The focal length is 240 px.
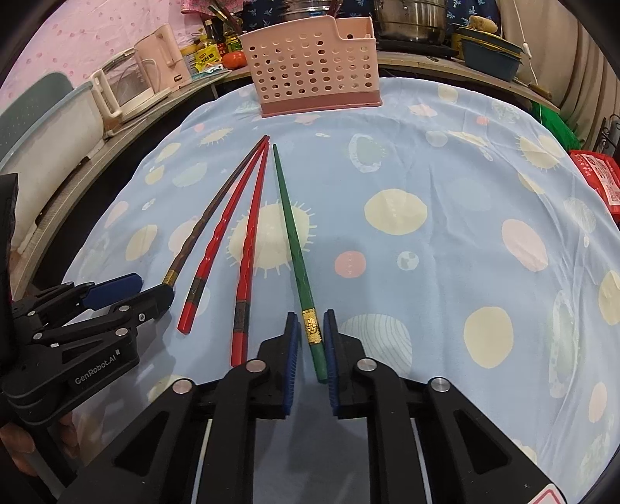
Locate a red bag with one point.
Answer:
(599, 175)

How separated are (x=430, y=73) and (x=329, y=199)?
64.9 centimetres

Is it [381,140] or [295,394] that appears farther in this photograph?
[381,140]

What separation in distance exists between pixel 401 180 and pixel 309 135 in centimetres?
12.6

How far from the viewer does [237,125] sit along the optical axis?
309mm

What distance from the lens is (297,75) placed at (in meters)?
0.262

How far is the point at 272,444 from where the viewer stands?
9.3 centimetres

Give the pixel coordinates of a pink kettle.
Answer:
[163,58]

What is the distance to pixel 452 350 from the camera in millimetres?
104

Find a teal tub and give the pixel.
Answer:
[490,54]

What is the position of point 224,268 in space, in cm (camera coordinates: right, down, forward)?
(-6.1, 0.5, 16.1)

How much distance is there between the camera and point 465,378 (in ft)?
0.308

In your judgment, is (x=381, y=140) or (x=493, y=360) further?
(x=381, y=140)

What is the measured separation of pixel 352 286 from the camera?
0.451ft

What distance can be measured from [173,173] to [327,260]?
252 millimetres

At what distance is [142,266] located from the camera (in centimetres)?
18.0

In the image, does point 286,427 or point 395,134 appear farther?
point 395,134

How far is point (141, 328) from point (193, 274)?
61 mm

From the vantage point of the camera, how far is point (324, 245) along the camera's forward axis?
157 millimetres

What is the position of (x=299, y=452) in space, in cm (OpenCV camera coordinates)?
(-0.6, 9.3, 8.9)
